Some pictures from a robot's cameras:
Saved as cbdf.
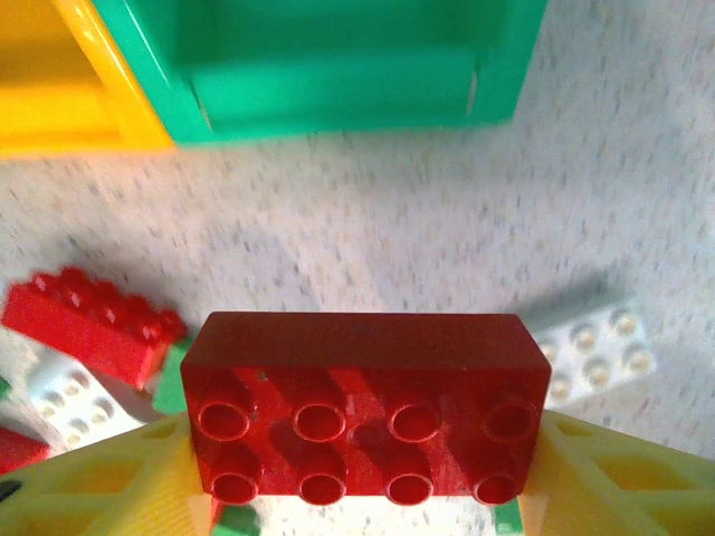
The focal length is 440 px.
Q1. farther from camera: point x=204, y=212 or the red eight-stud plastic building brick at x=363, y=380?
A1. point x=204, y=212

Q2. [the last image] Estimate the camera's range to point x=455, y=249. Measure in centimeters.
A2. 18.8

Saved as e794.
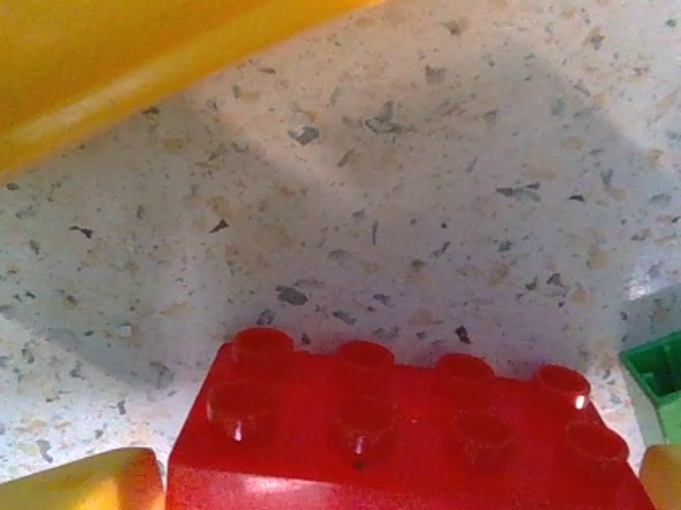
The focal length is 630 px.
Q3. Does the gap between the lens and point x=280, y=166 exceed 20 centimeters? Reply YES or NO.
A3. NO

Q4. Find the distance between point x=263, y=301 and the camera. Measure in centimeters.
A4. 10.5

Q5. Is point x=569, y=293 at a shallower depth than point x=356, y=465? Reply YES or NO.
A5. NO

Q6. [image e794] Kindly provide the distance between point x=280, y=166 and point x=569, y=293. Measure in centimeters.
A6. 5.1

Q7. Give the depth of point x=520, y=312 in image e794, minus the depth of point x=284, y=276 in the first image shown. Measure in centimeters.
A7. -9.1

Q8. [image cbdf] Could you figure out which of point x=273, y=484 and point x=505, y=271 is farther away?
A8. point x=505, y=271

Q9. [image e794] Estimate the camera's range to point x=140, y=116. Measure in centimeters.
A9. 9.6

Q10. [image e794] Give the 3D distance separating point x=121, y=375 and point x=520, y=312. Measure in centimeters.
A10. 6.9

